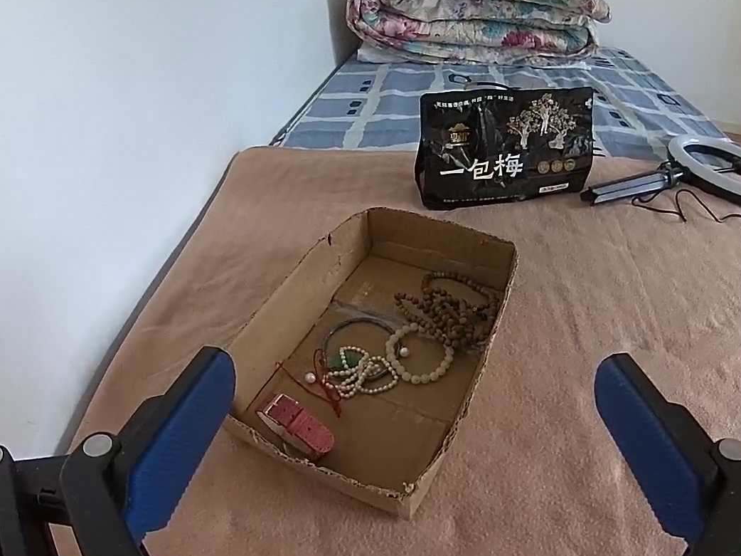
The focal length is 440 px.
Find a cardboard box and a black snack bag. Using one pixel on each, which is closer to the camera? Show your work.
Cardboard box: at (395, 437), depth ≈ 30.2 cm
Black snack bag: at (489, 144), depth ≈ 53.2 cm
Depths: 30.2 < 53.2
Closer: cardboard box
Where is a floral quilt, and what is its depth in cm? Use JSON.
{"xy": [478, 6], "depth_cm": 108.9}
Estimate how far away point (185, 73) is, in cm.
49.8
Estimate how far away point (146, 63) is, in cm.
41.5
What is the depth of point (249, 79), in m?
0.687
